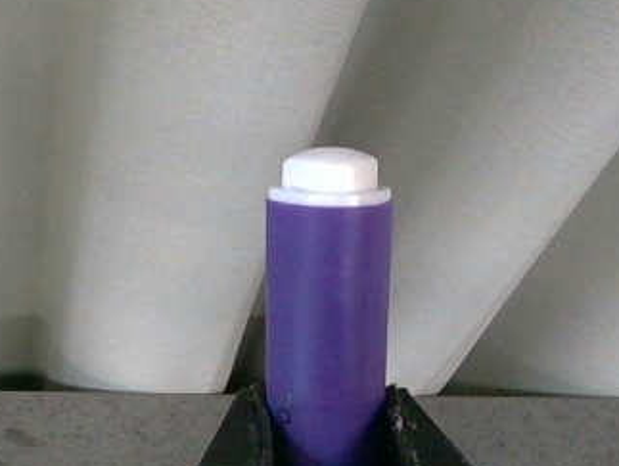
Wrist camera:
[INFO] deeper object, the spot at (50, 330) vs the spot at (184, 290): the spot at (50, 330)
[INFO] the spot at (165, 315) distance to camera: 35.1 cm
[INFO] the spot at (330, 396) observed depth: 8.8 cm
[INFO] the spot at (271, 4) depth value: 23.8 cm
